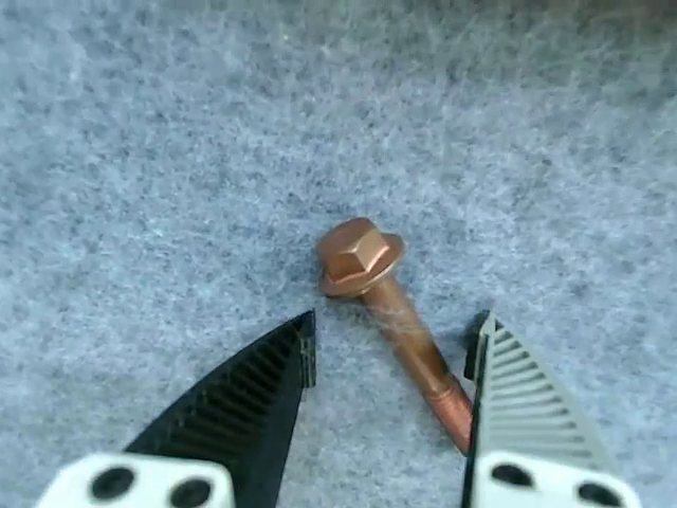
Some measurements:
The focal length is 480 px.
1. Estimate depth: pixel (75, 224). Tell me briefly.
Estimated at 0.106 m.
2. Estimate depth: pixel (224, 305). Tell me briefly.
Estimated at 0.114 m.
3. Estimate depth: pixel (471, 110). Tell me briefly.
Estimated at 0.100 m.
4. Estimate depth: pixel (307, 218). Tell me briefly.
Estimated at 0.107 m.
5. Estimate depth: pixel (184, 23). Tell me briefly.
Estimated at 0.092 m.
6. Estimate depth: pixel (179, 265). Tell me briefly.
Estimated at 0.110 m.
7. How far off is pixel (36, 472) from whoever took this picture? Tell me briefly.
Depth: 0.130 m.
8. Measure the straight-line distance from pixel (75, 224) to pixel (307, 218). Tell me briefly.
Approximately 0.051 m.
